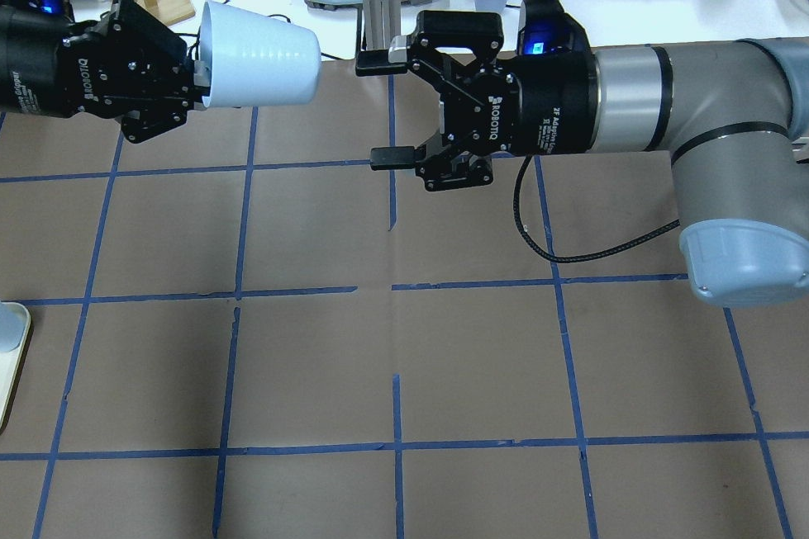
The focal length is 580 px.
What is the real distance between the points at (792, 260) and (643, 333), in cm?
49.7
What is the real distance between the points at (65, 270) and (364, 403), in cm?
53.4
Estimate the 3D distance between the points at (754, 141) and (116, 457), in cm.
81.1
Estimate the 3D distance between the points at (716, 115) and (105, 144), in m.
0.969
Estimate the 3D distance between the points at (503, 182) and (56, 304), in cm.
73.9
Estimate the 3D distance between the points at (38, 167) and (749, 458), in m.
1.204
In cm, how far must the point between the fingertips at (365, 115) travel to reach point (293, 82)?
6.1
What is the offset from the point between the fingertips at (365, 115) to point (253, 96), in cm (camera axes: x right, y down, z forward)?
-8.5, -0.7, -2.1
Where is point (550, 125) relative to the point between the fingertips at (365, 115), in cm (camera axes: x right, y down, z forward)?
13.5, 2.1, -4.3
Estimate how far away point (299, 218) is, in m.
0.945
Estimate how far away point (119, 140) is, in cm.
103.4
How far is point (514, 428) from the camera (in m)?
0.789
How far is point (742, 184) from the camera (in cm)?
37.5
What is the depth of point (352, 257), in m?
0.909
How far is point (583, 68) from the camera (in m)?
0.414
